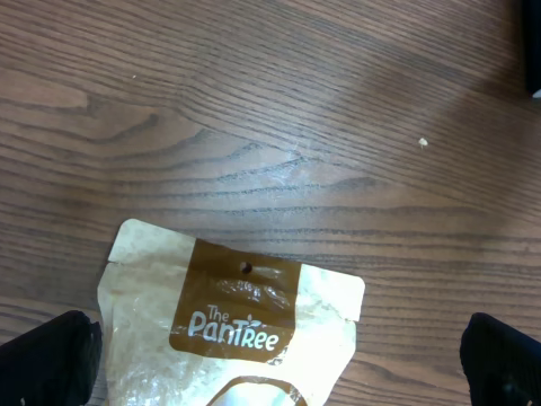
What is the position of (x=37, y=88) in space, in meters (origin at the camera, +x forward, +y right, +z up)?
(0.204, -0.131, 0.064)

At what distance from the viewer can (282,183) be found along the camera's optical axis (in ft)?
0.779

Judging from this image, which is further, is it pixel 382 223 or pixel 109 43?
pixel 382 223

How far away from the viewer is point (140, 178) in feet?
0.716

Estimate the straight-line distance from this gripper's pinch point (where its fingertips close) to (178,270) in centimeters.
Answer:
12.6

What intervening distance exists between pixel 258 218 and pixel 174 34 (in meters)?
0.123

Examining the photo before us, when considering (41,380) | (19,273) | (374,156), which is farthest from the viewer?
(374,156)

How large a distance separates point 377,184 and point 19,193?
0.722 ft

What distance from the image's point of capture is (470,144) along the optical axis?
267mm

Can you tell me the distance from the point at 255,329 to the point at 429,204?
151 millimetres

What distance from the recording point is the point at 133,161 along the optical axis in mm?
217

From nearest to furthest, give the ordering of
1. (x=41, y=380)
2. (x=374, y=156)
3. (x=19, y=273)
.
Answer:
(x=41, y=380) < (x=19, y=273) < (x=374, y=156)

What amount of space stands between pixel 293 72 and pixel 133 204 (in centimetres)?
13.0

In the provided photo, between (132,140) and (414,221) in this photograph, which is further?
(414,221)

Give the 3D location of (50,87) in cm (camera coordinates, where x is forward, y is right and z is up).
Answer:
(20.6, -12.5, 6.6)

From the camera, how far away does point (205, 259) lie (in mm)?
220

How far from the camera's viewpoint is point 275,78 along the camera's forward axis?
23.3cm

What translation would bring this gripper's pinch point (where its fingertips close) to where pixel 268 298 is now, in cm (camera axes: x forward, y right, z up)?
(12.5, 0.0, -2.3)

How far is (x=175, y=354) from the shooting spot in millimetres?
196

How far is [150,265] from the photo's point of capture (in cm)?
20.9

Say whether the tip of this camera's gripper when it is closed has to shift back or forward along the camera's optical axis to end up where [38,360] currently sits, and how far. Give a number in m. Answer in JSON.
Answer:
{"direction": "back", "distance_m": 0.021}

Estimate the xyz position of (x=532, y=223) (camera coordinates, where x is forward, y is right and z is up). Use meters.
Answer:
(0.282, 0.203, -0.016)

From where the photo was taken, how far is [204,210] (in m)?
0.227

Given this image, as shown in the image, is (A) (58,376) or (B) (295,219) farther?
(B) (295,219)

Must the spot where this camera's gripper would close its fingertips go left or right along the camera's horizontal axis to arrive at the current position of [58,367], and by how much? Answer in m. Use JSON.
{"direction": "left", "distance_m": 0.046}

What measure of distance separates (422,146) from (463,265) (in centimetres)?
9.5

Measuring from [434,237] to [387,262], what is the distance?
0.134 ft
